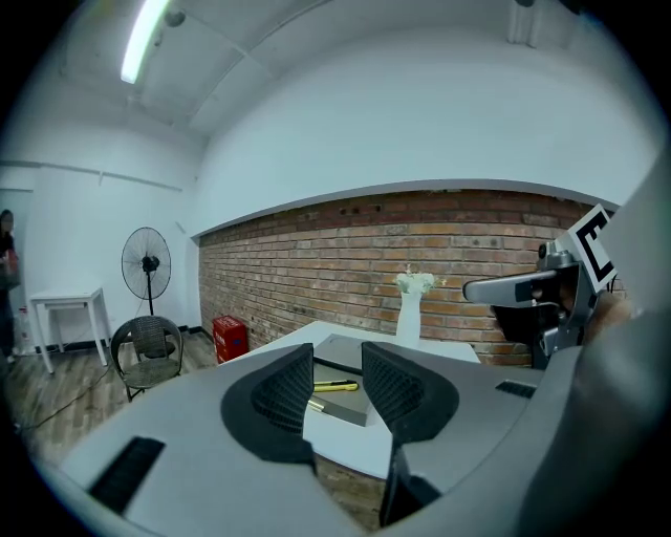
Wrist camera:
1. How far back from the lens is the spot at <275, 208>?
90.5 cm
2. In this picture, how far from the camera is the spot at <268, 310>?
108.6 cm
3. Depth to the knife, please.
35.2 cm
